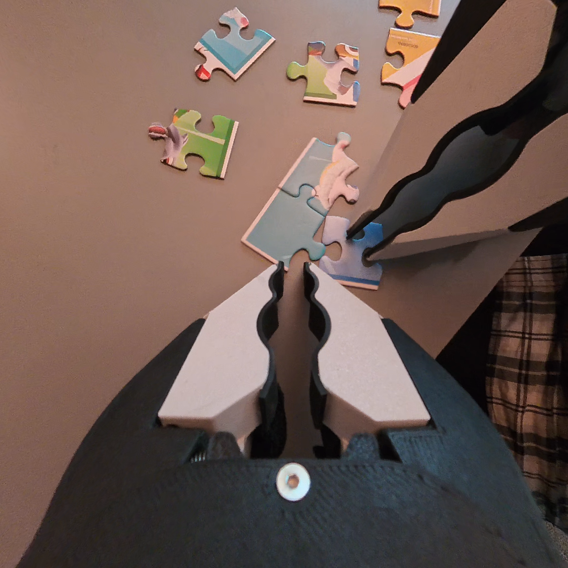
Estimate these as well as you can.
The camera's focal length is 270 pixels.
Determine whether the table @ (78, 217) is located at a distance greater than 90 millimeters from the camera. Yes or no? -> yes
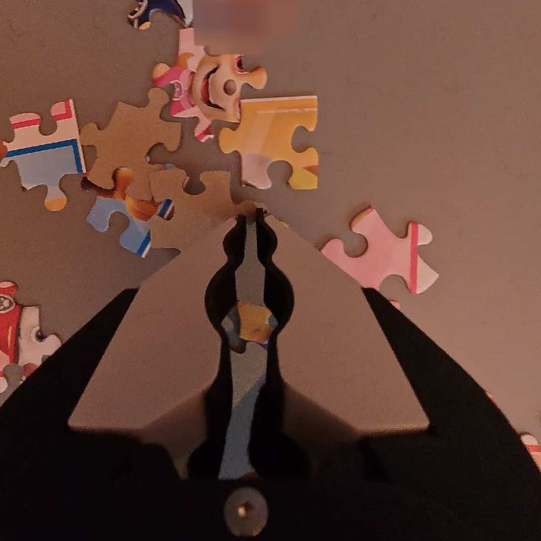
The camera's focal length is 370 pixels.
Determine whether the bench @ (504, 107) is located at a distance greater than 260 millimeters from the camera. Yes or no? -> no
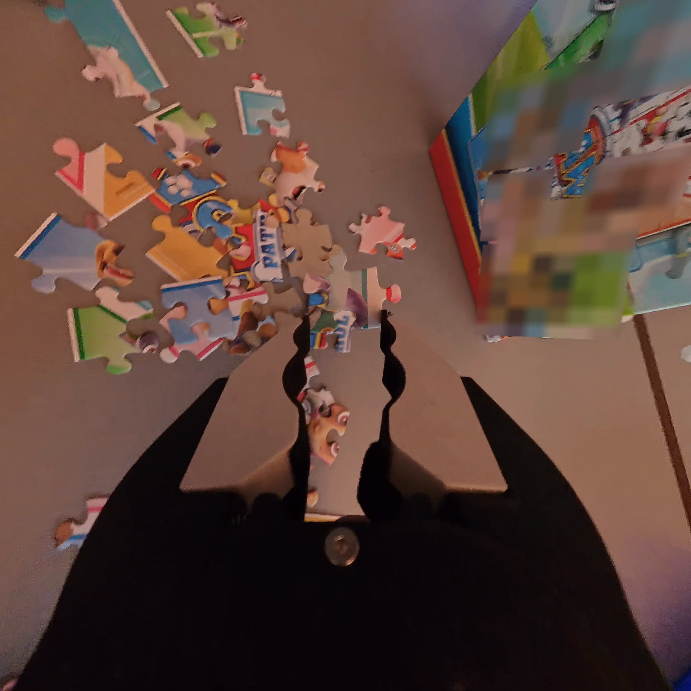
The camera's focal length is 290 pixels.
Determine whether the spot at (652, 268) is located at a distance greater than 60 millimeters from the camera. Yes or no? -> yes
